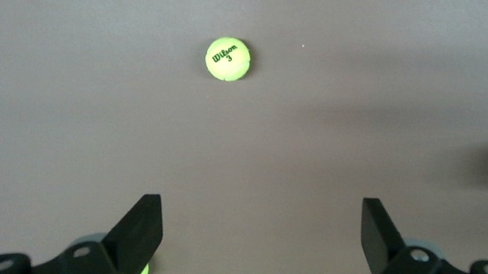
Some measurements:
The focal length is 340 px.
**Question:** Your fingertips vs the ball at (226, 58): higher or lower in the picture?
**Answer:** lower

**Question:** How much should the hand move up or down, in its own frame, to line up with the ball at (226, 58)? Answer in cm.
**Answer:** up 7.6

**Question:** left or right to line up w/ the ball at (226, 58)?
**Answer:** left

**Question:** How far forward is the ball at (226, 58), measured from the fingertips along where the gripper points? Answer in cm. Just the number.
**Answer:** 35.5

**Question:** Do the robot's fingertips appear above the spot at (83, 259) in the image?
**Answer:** yes

